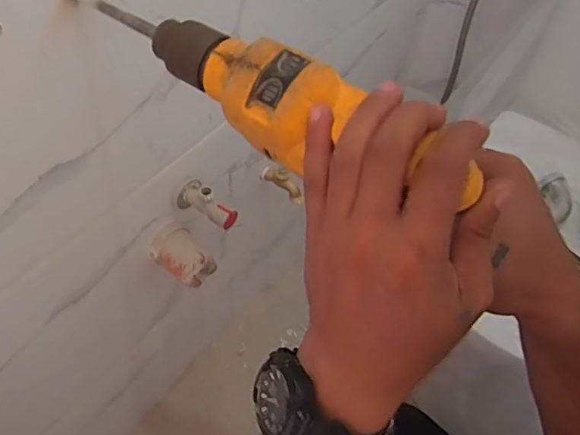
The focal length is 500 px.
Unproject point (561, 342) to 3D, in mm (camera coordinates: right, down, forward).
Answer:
(157, 72, 314)

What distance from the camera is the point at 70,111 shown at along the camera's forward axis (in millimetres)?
435

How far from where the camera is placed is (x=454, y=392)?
2.549 ft

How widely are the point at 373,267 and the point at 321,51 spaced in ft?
2.08

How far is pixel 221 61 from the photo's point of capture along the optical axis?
0.990ft

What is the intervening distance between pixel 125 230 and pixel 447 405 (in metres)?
0.56

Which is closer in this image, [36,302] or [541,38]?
[36,302]

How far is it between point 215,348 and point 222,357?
31 millimetres

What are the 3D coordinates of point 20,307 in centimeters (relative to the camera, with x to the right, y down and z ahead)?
(-29.0, 9.7, 52.1)

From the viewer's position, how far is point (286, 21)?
0.65 metres

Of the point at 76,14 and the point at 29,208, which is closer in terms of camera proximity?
the point at 76,14

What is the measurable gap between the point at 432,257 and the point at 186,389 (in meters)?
0.83

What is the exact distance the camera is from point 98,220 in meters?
0.55

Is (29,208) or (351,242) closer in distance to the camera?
(351,242)

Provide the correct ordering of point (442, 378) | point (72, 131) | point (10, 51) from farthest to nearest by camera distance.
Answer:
point (442, 378)
point (72, 131)
point (10, 51)

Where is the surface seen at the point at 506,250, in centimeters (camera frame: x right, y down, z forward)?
(11.6, 1.7, 28.4)

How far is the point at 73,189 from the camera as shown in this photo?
1.625 feet

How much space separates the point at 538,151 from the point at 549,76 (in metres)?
0.12

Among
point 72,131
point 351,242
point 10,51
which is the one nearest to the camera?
point 351,242

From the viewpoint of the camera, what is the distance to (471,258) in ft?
0.84

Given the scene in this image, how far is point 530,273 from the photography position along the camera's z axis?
0.29 metres

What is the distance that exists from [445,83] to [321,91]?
935 millimetres

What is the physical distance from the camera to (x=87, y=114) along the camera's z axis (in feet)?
1.49
